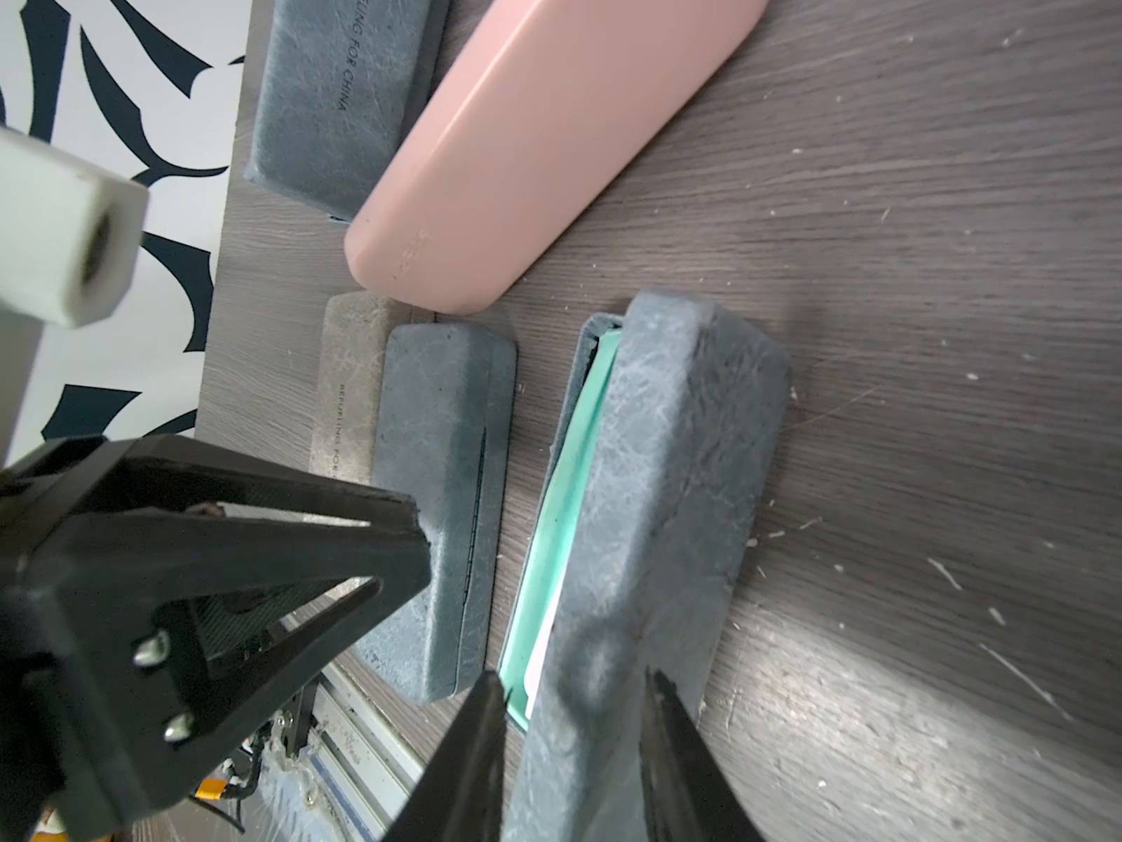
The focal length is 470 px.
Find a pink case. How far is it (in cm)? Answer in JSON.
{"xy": [571, 77], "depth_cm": 13.8}
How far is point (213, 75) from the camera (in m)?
0.527
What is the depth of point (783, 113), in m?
0.159
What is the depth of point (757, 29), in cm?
16.6
